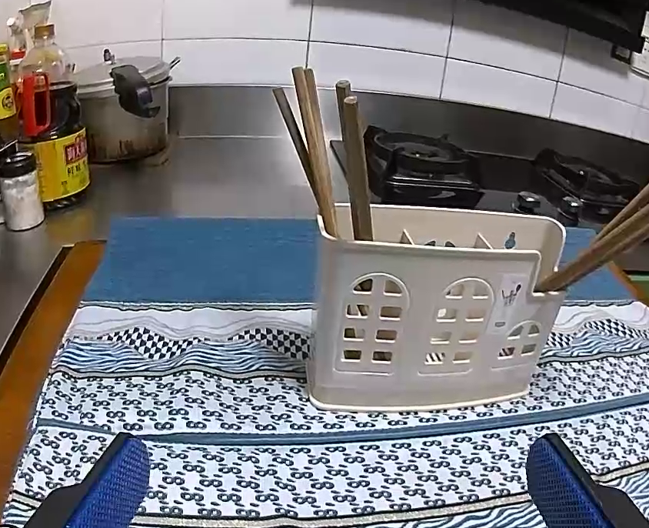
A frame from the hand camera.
the depth at point (292, 369), in cm? Roughly is fine. 39
How far does point (448, 89) lie from the point of view of this shot, in cm? Roughly is fine. 107
Which is at a greater distance from the camera, point (114, 60) or point (256, 222)? point (114, 60)
How far away from the viewer does point (570, 222) sit, in cm? Roughly is fine. 81
